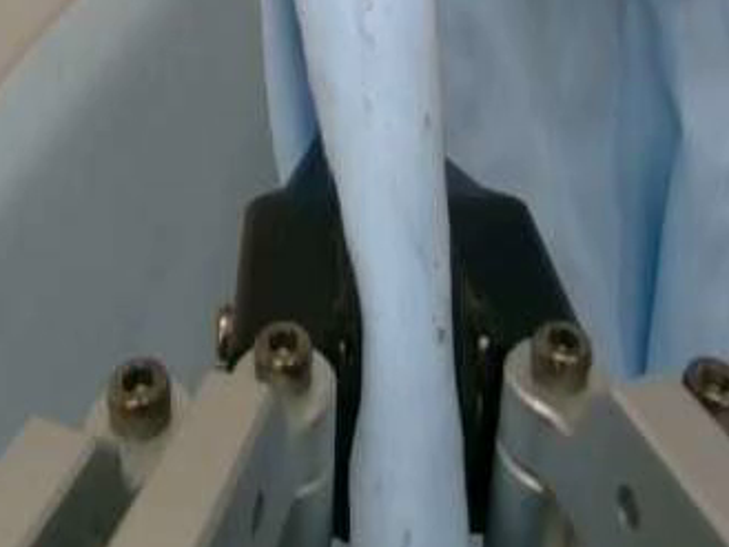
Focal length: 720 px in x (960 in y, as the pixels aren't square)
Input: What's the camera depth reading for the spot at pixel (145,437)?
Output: The depth is 87 millimeters.
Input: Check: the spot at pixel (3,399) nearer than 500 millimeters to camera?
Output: no
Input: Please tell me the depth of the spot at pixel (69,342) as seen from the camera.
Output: About 662 millimeters.
